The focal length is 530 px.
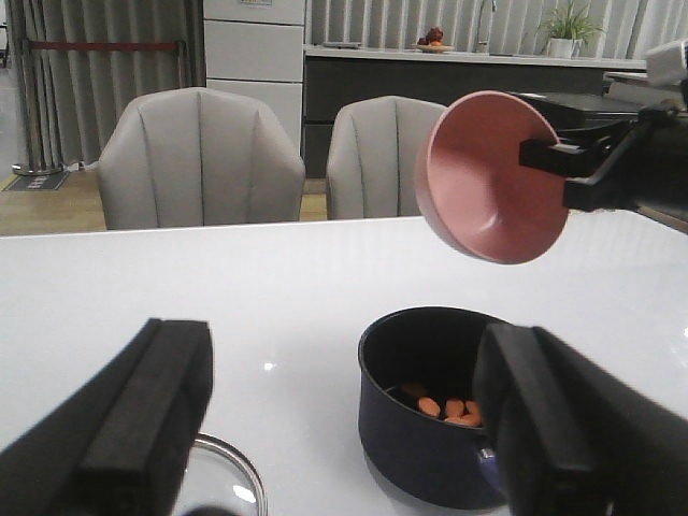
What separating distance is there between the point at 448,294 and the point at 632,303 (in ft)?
0.843

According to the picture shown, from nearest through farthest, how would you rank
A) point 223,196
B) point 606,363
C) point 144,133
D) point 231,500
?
point 231,500 → point 606,363 → point 144,133 → point 223,196

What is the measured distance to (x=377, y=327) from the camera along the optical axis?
483 millimetres

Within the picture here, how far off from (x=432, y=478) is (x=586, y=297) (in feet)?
1.526

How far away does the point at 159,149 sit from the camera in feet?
4.224

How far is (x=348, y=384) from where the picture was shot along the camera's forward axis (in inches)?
21.13

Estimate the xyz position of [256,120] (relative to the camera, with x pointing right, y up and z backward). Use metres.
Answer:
(-0.225, 0.288, -1.345)

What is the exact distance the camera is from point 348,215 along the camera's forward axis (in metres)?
1.363

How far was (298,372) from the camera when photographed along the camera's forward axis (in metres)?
0.550

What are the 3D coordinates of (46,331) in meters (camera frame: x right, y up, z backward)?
(-0.335, -0.109, -0.597)

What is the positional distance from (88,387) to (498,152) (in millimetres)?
405

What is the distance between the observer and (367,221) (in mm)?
987

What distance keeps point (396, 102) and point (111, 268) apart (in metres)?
0.969

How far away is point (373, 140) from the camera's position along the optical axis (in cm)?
141.8

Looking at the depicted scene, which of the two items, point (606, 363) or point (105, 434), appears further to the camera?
point (606, 363)

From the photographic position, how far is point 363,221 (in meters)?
0.986

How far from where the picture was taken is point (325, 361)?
570 mm

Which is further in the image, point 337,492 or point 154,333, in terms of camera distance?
point 337,492

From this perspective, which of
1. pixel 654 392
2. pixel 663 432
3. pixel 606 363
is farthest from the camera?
pixel 606 363

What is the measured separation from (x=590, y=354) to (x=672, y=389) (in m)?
0.086

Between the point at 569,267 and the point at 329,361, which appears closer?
the point at 329,361

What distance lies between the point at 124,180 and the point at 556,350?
49.47 inches

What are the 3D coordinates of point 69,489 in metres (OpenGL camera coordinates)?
(-0.033, -0.031, -0.064)
